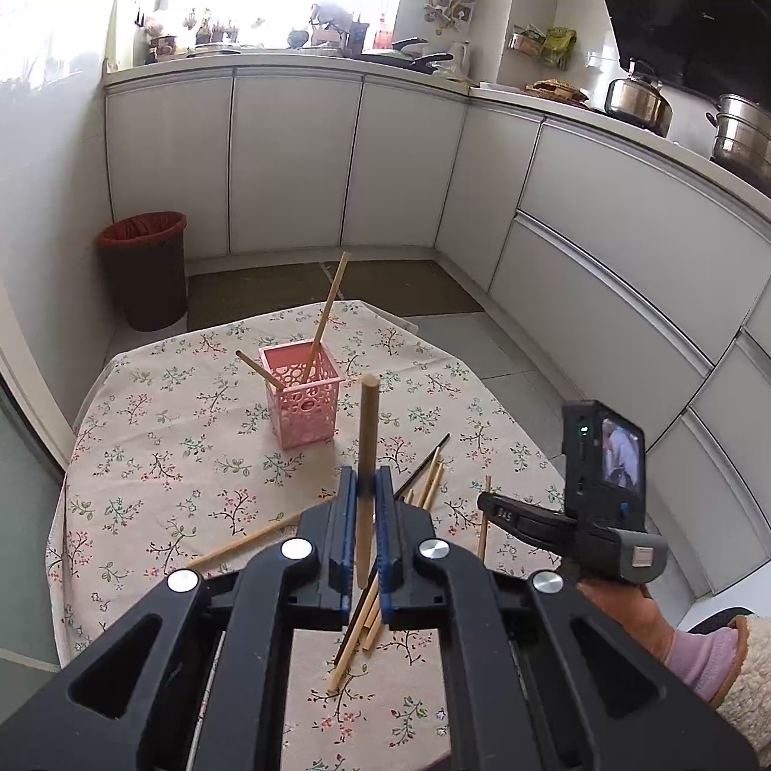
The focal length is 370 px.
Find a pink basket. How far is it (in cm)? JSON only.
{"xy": [303, 408], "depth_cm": 39.4}
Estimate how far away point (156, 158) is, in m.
0.801
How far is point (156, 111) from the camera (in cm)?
69.4
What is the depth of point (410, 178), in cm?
116.1
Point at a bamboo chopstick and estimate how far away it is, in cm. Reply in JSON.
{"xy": [327, 309], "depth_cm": 41.3}
